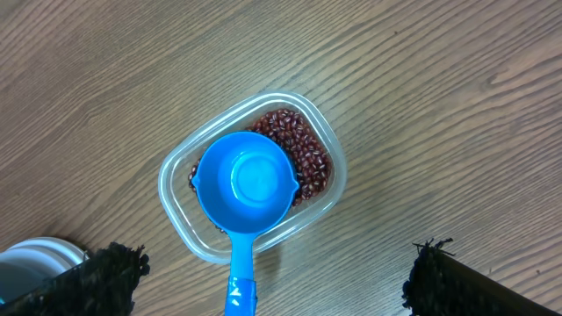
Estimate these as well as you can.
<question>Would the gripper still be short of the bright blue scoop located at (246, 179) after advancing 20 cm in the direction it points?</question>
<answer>no</answer>
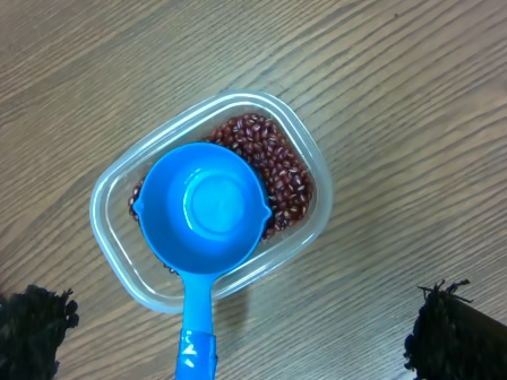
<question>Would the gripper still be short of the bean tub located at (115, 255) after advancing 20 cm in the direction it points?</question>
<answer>no</answer>
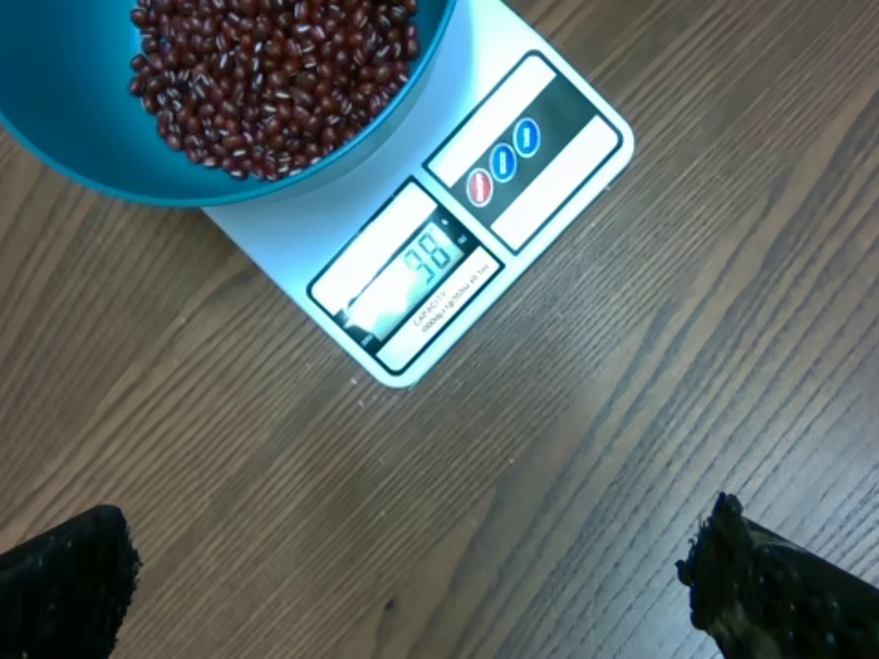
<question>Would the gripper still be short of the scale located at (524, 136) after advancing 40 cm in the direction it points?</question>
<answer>no</answer>
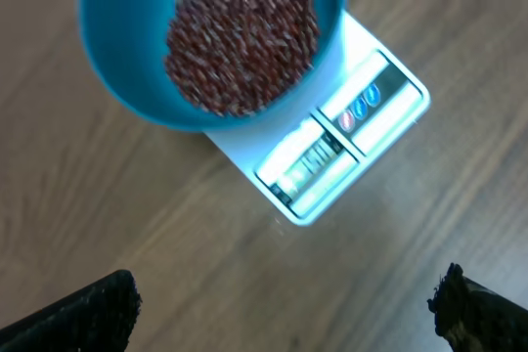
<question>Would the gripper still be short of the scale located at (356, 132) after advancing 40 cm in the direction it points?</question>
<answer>no</answer>
